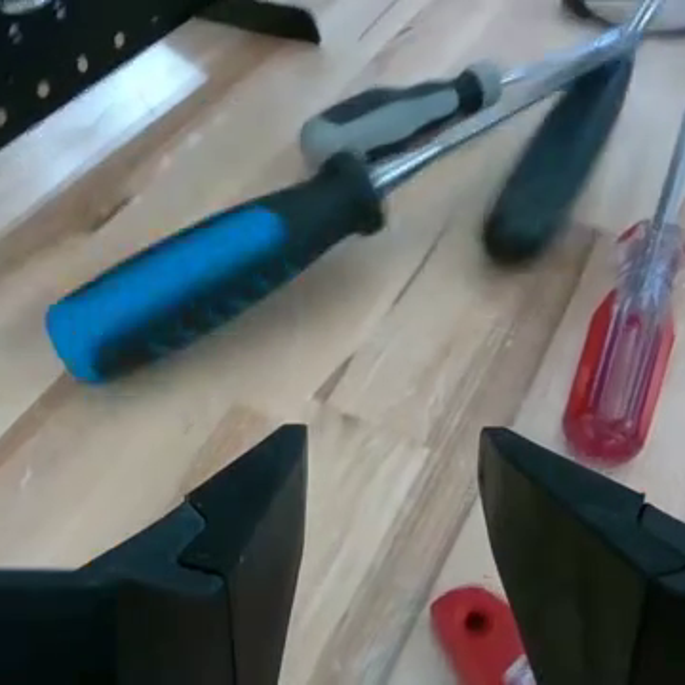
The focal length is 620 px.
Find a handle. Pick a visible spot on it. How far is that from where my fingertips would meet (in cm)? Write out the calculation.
Where the fingertips would meet: pixel (393, 456), depth ≈ 11.0 cm
Handle: pixel (181, 288), depth ≈ 20.6 cm
Ahead = object depth - fingertip depth = 20.6 - 11.0 = 9.6 cm
Right of the fingertips ≈ -6.2 cm
Down from the fingertips ≈ -3.9 cm
Straight-line distance = √(ahead² + right² + down²) = √(9.6² + (-6.2)² + (-3.9)²) = 12.1 cm
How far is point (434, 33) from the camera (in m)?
0.378
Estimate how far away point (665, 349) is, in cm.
19.7
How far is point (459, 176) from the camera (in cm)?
28.9
